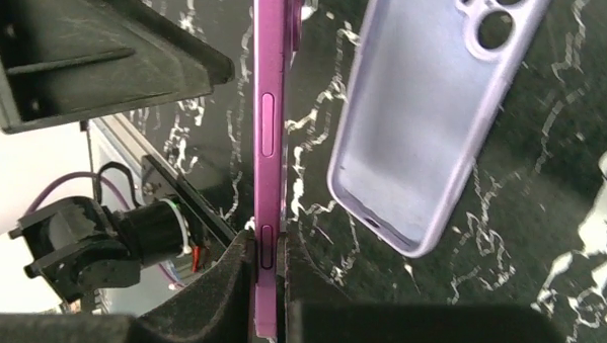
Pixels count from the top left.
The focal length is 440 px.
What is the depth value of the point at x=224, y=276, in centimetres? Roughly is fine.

roughly 10 centimetres

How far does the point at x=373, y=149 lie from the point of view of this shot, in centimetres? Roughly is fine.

roughly 25 centimetres

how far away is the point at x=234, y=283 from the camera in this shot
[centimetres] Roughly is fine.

roughly 9 centimetres

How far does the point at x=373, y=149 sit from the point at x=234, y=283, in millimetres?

roughly 169 millimetres

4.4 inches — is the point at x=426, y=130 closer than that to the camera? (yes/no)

no

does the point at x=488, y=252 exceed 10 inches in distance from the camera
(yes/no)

no

